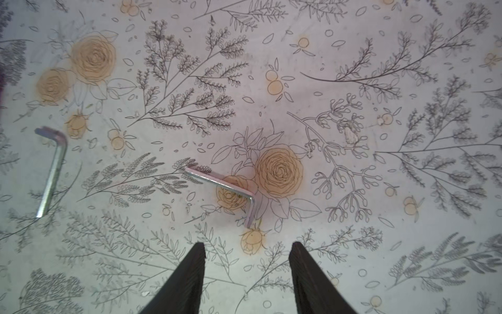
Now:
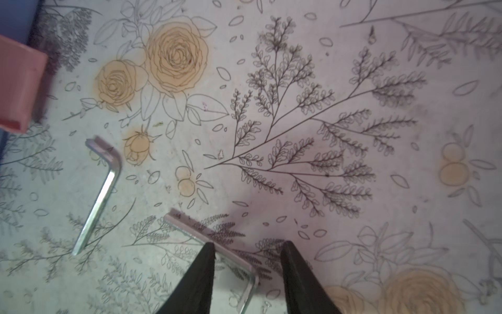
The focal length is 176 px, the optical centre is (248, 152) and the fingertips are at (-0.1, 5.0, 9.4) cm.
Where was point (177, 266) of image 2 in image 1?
[122, 200]
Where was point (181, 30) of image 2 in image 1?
[94, 41]
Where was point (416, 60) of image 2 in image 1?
[239, 29]
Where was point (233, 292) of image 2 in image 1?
[164, 205]
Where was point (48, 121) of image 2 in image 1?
[2, 126]
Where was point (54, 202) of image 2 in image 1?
[15, 186]
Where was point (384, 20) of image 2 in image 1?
[217, 10]
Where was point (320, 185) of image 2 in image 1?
[204, 115]
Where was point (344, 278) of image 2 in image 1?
[232, 169]
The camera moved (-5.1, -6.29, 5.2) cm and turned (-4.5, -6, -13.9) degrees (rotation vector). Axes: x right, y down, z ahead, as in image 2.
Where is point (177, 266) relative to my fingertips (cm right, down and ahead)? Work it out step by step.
In image 1: (122, 200)
Lens distortion: small
With the camera's turn undone = (122, 200) rotated by (4.5, 6, 13.9) degrees = (144, 156)
Disparity in y = 156 - 266 = -110 px
Pixels from centre = 156 - 152 = 4 px
Depth = (focal length * move down - pixels from centre * move ahead) / disparity = (176 * (-6.29) - 4 * 5.2) / (-110) = (-1107.04 - 20.8) / (-110) = -1127.84 / (-110) = 10.3 cm
Right of the camera ~ -4.1 cm
Down from the camera ~ 6.2 cm
Offset = (right, down, depth) - fingertips = (-4.1, 6.2, 10.3) - (-0.1, 5.0, 9.4) = (-4.0, 1.2, 0.9) cm
Between the fingers? maybe
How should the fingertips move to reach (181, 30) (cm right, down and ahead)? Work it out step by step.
In image 1: (94, 41)
Lens distortion: small
With the camera's turn undone = (94, 41) rotated by (4.5, 6, 13.9) degrees = (147, -2)
Disparity in x = 147 - 181 = -34 px
Pixels from centre = 147 - 248 = -101 px
Depth = (focal length * move right - pixels from centre * move ahead) / disparity = (176 * (-5.1) - (-101) * 5.2) / (-34) = (-897.6 - (-525.2)) / (-34) = -372.4 / (-34) = 11.0 cm
Right of the camera ~ -4.1 cm
Down from the camera ~ -7.2 cm
Offset = (right, down, depth) - fingertips = (-4.1, -7.2, 11.0) - (-0.1, 5.0, 9.4) = (-4.0, -12.2, 1.6) cm
Between the fingers? no
